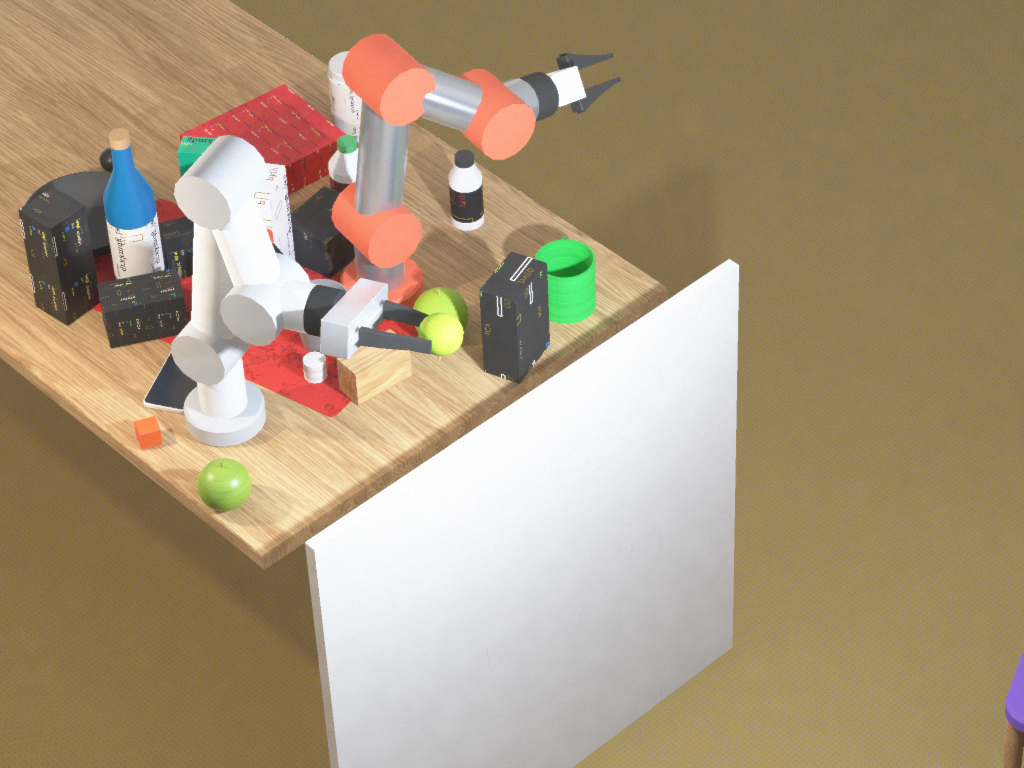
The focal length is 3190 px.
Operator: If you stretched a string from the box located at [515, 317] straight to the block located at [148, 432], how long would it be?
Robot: 0.56 m
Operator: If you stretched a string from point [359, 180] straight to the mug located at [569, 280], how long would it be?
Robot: 0.35 m
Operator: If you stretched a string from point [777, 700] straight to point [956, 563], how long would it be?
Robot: 0.44 m
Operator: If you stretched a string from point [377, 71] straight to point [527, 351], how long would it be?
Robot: 0.47 m
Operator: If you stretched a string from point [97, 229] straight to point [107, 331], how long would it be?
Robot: 0.27 m
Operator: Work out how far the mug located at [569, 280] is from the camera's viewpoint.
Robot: 4.74 m
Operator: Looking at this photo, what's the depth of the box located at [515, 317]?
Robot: 4.61 m
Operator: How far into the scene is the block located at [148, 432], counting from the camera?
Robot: 4.61 m
